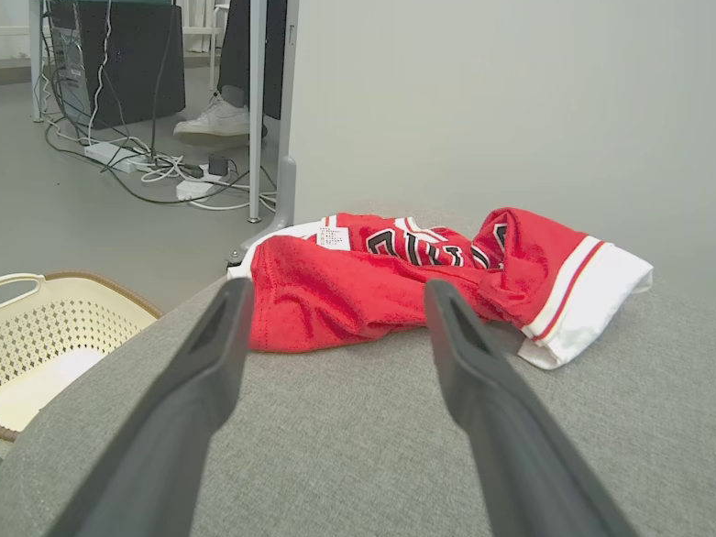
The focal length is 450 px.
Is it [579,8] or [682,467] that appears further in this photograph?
[579,8]

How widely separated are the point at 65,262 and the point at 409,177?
2.708ft

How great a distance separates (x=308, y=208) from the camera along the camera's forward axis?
3.460 ft

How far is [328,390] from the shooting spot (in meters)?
0.270

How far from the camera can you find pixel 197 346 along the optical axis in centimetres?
8.4

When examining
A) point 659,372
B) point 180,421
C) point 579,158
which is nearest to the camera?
point 180,421

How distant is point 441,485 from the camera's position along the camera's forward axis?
225 mm

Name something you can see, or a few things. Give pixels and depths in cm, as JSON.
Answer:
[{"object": "garment", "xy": [355, 284], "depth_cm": 30.0}]

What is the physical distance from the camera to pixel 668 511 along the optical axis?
0.717ft

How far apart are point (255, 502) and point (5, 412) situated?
615 millimetres

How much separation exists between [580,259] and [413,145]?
0.588m

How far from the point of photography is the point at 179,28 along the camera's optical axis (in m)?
1.828

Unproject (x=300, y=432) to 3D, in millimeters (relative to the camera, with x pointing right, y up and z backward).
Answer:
(-32, -90, -245)

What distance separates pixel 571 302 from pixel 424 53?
62.2 cm

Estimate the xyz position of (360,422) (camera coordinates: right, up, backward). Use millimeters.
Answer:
(1, -87, -252)

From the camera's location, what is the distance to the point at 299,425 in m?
0.249

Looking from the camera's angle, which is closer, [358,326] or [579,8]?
[358,326]

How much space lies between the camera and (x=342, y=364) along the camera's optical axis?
11.36 inches
